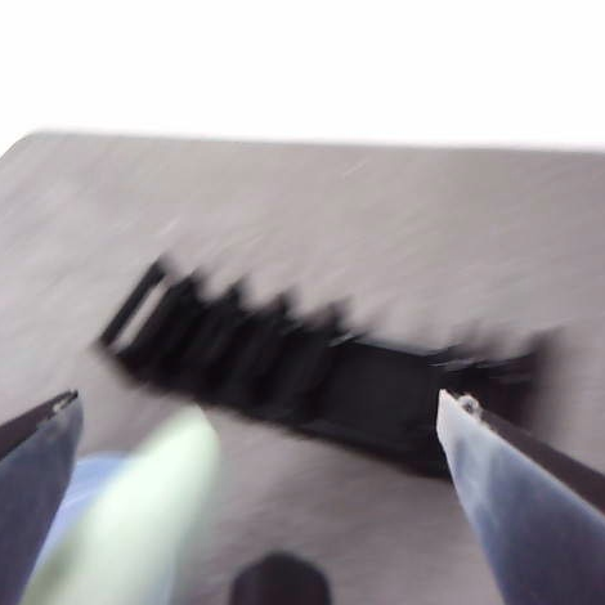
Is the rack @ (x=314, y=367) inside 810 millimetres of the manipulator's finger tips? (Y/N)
Y
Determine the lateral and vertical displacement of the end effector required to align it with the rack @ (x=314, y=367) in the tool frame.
40 millimetres right, 186 millimetres down
